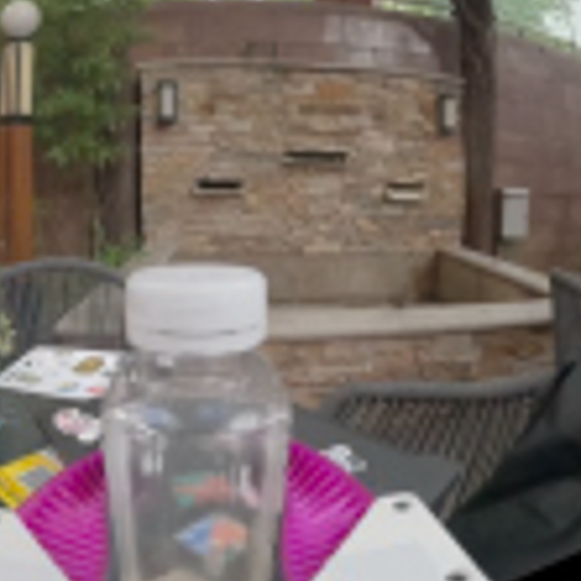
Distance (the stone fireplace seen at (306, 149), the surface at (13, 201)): 204cm
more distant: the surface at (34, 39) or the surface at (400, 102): The surface at (400, 102)
